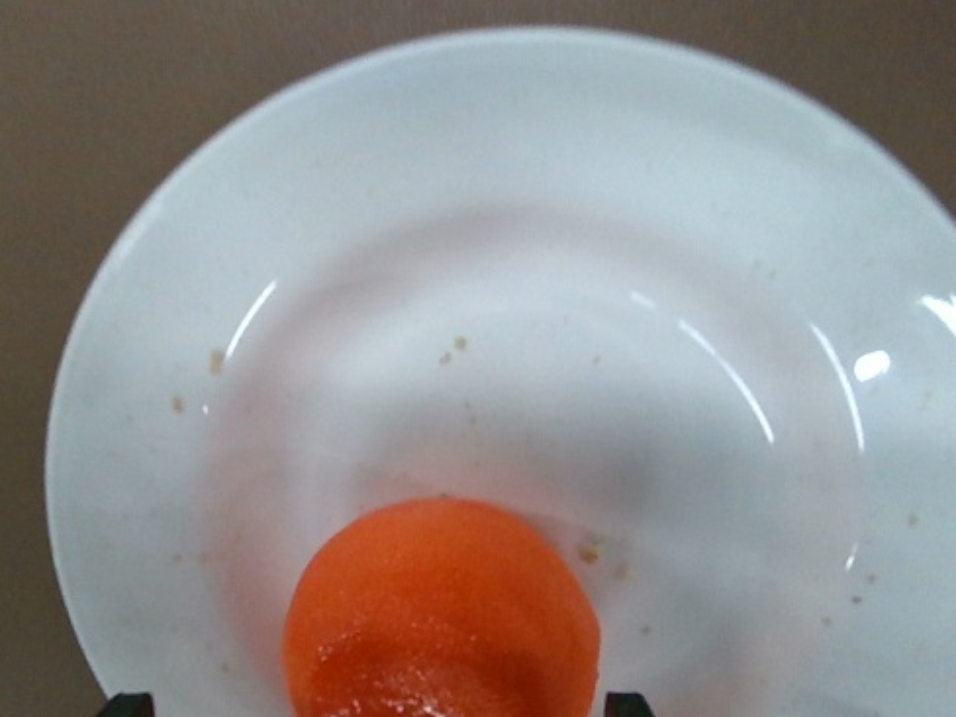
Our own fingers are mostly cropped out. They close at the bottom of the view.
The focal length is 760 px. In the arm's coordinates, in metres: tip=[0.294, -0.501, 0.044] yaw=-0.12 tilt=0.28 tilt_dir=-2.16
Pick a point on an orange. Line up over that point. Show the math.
Orange: at (443, 637)
Where the gripper would land: (381, 709)
Gap right in the image ~ 0.014 m
Gap up in the image ~ 0.023 m
Image right, in the arm's axes = (cos(yaw), sin(yaw)) = (cos(-0.12), sin(-0.12)) = (0.993, -0.120)
Image up, in the arm's axes = (-sin(yaw), cos(yaw)) = (0.120, 0.993)
Move = gap right * image right + gap up * image up = 0.014 * (0.993, -0.120) + 0.023 * (0.120, 0.993) = (0.017, 0.021) m
Target = tip + move = (0.294, -0.501) + (0.017, 0.021) = (0.311, -0.480) m
Distance to move = sqrt(0.017**2 + 0.021**2) = 0.027 m
Lined up before moving (within 0.02 m)? 0.027 >= 0.02, so no
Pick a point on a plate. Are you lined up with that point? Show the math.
Plate: at (590, 281)
Where the gripper would land: (381, 709)
Gap right in the image ~ 0.043 m
Gap up in the image ~ 0.085 m
Image right, in the arm's axes = (cos(yaw), sin(yaw)) = (cos(-0.12), sin(-0.12)) = (0.993, -0.120)
Image up, in the arm's axes = (-sin(yaw), cos(yaw)) = (0.120, 0.993)
Move = gap right * image right + gap up * image up = 0.043 * (0.993, -0.120) + 0.085 * (0.120, 0.993) = (0.053, 0.079) m
Target = tip + move = (0.294, -0.501) + (0.053, 0.079) = (0.347, -0.422) m
Distance to move = sqrt(0.053**2 + 0.079**2) = 0.095 m
Lined up (within 0.02 m)? 0.095 >= 0.02, so no
